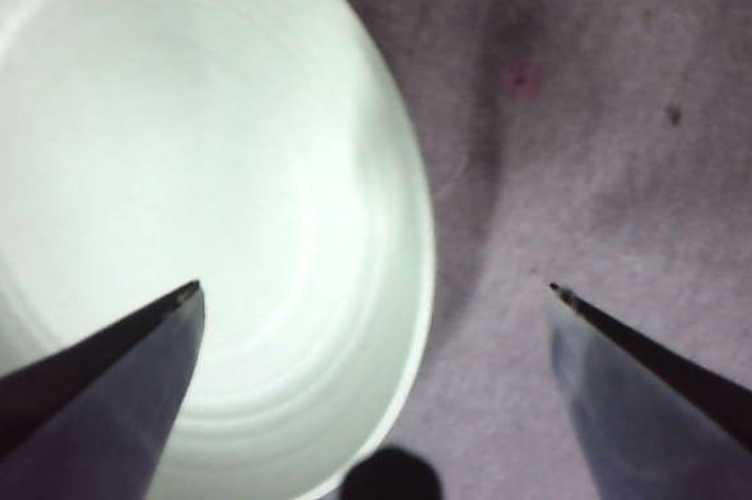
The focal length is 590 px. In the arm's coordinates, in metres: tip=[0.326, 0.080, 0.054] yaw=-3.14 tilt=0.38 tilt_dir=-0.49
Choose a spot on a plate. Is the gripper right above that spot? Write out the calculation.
Plate: at (181, 111)
Where the gripper would land: (427, 247)
Offset right in the picture ~ -0.082 m
Offset up in the picture ~ 0.036 m
Picture right, in the arm's axes = (cos(yaw), sin(yaw)) = (cos(-3.14), sin(-3.14)) = (-1.000, -0.002)
Picture up, in the arm's axes = (-sin(yaw), cos(yaw)) = (0.002, -1.000)
Move = offset right * picture right + offset up * picture up = -0.082 * (-1.000, -0.002) + 0.036 * (0.002, -1.000) = (0.082, -0.036) m
New position = tip + move = (0.326, 0.080) + (0.082, -0.036) = (0.408, 0.044) m
Distance to move = sqrt(0.082**2 + (-0.036)**2) = 0.090 m
Lined up (within 0.02 m)? 0.090 >= 0.02, so no
